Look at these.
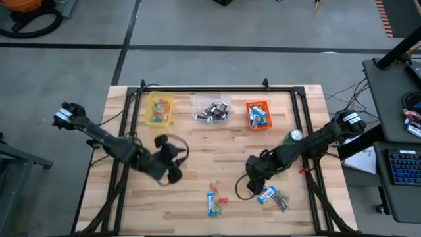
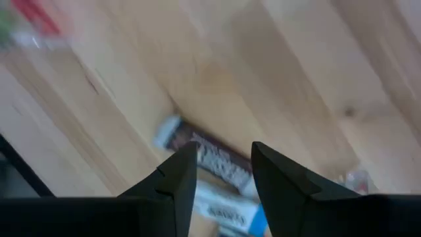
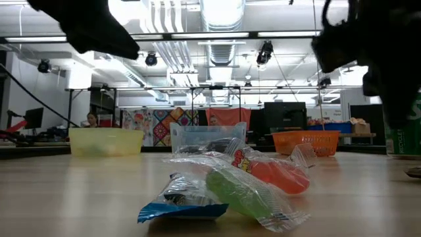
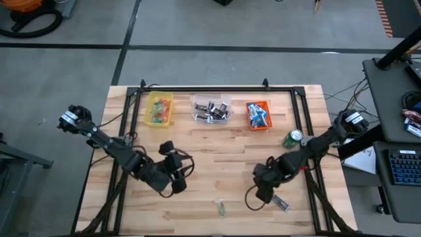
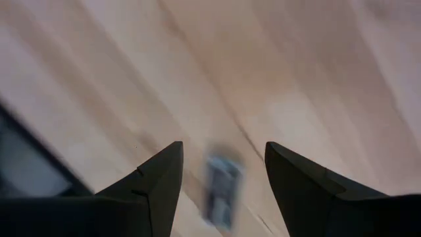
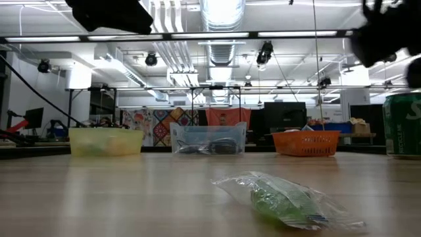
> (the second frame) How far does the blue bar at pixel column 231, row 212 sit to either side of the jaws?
Right by 7 millimetres.
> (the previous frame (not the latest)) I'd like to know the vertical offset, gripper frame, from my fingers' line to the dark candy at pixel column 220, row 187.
Down by 64 millimetres.
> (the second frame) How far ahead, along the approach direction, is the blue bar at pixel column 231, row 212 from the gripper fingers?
About 36 millimetres.
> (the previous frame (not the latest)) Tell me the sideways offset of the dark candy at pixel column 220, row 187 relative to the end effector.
Left by 1 millimetre.
